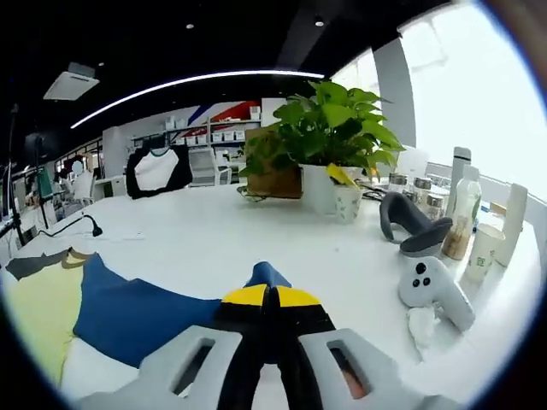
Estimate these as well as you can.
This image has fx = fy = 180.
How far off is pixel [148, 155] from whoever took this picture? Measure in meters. Approximately 0.929 m.
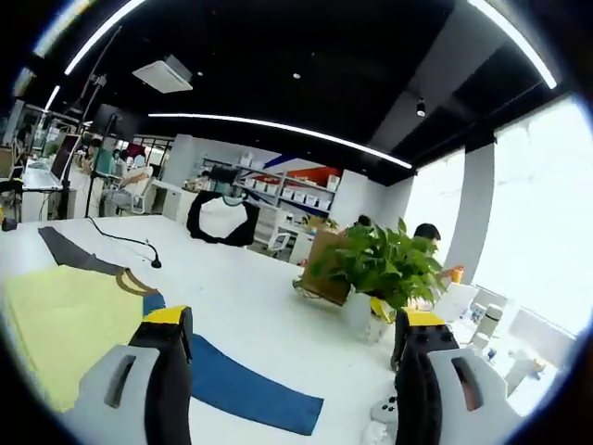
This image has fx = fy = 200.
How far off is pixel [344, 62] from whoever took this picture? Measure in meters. Approximately 1.671 m.
